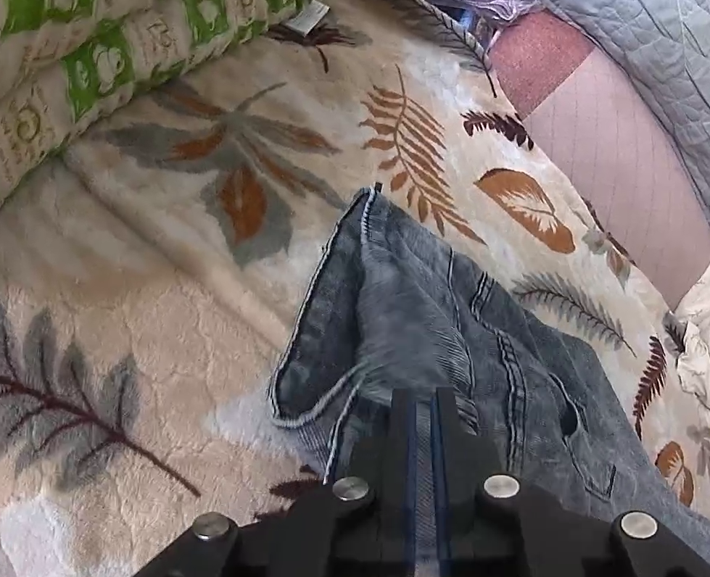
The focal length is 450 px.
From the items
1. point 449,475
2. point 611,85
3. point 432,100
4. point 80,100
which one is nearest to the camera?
point 449,475

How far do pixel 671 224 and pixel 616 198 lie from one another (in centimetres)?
11.5

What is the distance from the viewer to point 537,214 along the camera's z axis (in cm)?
47.1

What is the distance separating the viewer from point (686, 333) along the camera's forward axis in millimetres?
595

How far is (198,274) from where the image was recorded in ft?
0.643

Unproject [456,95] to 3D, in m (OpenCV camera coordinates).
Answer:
(0.117, -0.233, 0.489)

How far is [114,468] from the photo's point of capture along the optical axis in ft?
0.466

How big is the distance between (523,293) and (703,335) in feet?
1.634

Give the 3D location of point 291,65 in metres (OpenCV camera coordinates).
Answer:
(-0.055, -0.175, 0.319)

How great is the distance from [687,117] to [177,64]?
2.108ft

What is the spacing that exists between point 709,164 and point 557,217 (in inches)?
11.67

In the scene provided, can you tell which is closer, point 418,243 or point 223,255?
point 223,255

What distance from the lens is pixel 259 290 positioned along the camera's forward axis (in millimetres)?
213

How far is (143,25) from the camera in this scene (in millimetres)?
184

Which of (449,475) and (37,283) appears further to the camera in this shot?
(37,283)

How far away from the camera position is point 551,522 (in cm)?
6.5

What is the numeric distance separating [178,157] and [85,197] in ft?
0.196

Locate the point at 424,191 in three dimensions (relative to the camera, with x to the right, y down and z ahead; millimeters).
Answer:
(56, -80, 356)

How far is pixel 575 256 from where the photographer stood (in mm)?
487

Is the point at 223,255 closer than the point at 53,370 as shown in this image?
No

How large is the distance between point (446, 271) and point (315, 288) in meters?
0.089

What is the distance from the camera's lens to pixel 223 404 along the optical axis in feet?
0.592

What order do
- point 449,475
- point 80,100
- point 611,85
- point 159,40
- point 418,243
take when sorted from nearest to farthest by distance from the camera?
point 449,475
point 80,100
point 159,40
point 418,243
point 611,85
